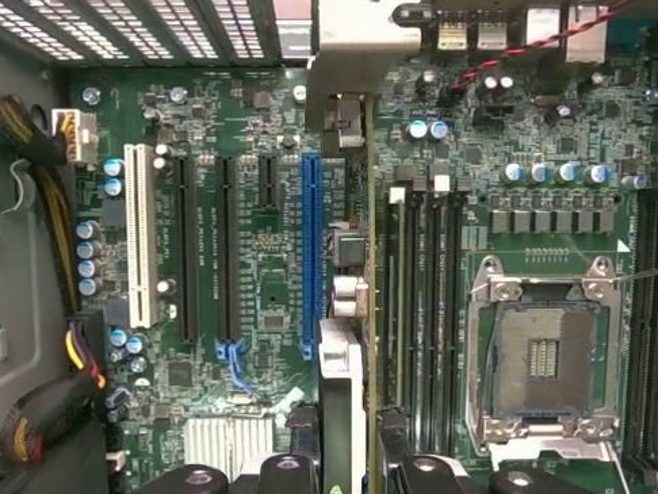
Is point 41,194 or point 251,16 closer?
point 251,16

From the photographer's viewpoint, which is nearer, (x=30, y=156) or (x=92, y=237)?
(x=30, y=156)

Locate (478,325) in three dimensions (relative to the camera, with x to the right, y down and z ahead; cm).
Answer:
(7.4, 3.9, 26.6)

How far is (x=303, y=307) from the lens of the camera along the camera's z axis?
0.859 ft

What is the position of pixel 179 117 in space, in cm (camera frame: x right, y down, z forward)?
(-7.2, -6.3, 25.7)

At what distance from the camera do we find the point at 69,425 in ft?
0.72

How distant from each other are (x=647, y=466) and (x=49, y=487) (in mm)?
275

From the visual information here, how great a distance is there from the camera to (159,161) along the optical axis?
9.71 inches

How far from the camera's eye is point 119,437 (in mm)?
265

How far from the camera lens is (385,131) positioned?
0.26 meters

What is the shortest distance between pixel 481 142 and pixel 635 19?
87 mm

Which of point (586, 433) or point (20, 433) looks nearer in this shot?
point (20, 433)

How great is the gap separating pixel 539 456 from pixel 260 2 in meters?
0.25

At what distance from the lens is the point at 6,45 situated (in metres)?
0.21

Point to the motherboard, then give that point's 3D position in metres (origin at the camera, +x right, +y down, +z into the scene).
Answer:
(260, 244), at (-0.034, -0.001, 0.262)

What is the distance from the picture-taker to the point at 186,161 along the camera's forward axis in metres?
0.25

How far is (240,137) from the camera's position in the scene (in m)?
0.26

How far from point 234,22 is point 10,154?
107 millimetres
